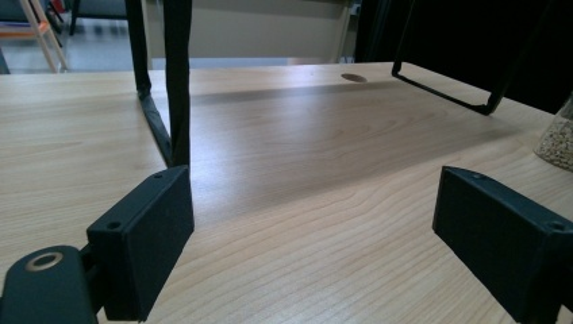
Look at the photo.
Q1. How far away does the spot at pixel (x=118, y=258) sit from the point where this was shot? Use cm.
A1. 6.3cm

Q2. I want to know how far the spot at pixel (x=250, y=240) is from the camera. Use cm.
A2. 19.6cm

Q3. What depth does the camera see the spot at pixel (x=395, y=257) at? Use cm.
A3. 19.9cm

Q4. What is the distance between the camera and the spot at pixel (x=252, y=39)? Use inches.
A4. 60.9in

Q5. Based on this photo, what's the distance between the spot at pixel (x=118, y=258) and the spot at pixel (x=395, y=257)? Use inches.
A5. 7.1in

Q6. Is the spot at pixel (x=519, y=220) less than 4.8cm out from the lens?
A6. no

